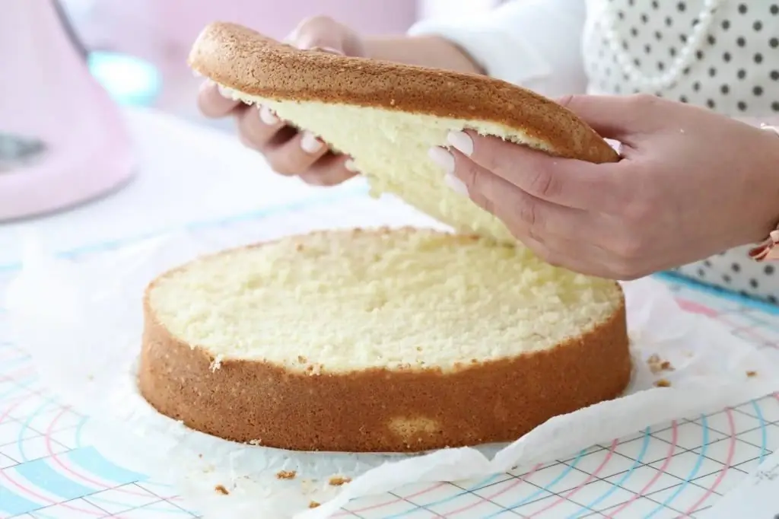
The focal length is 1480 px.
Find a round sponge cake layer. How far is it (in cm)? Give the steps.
Position in the image: (381, 342)
Opposite edges: (143, 345), (626, 337)
Span in pixels = √((626 - 143)² + (345 - 337)²) = 483 px
Real span ≈ 22.0 cm
Depth = focal length · real span / span in pixels = 1480 · 22.0 / 483 = 67.4 cm
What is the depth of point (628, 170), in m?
0.618
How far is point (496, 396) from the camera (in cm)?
65.1
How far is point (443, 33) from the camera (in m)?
0.930
